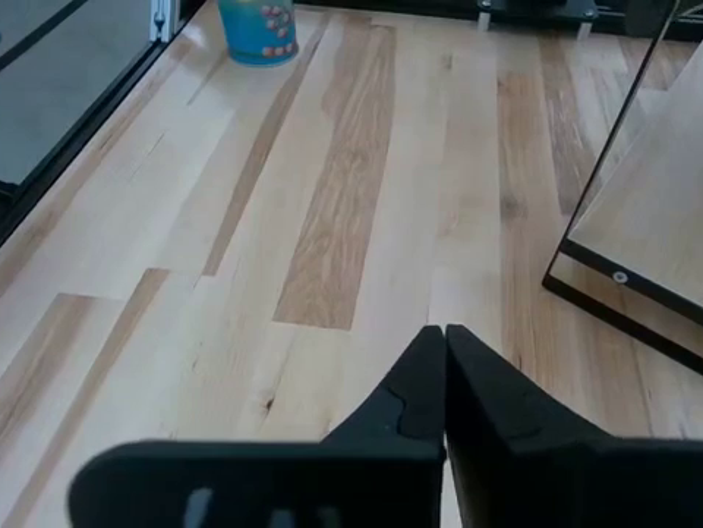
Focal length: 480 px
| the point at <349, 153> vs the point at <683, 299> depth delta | 0.153 m |
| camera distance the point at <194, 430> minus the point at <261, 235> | -0.087 m |
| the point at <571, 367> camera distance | 0.265 m |
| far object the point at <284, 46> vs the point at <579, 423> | the point at <284, 46> |
